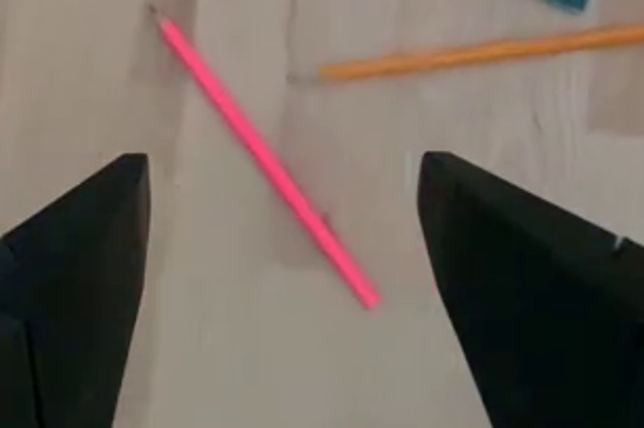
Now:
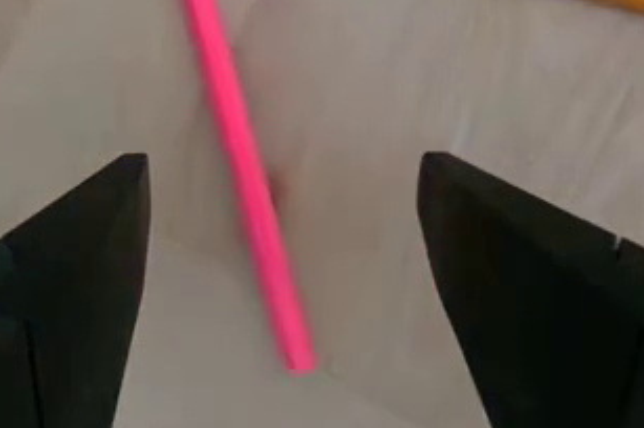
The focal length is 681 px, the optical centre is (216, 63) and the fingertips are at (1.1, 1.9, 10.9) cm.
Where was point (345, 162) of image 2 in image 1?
[359, 196]
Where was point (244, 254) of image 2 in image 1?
[323, 259]
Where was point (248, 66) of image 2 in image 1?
[290, 164]
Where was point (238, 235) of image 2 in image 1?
[316, 250]
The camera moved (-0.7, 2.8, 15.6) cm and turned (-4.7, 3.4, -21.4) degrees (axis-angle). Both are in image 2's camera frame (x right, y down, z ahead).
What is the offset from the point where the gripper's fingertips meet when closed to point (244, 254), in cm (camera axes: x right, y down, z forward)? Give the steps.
In image 1: (323, 259)
Lens distortion: small, but the shift is too small to rely on once the turn is undone
Estimated depth ≈ 16.2 cm
Right of the camera = (x - centre x) · depth / focal length = (244 - 216) · 16.2 / 681 = 0.7 cm
Down from the camera = (y - centre y) · depth / focal length = (254 - 63) · 16.2 / 681 = 4.5 cm
From the fingertips = (right, down, depth) - fingertips = (0.7, 4.5, 16.2) - (1.1, 1.9, 10.9) = (-0.4, 2.6, 5.3) cm
If I closed now, would that point be between the fingertips? no
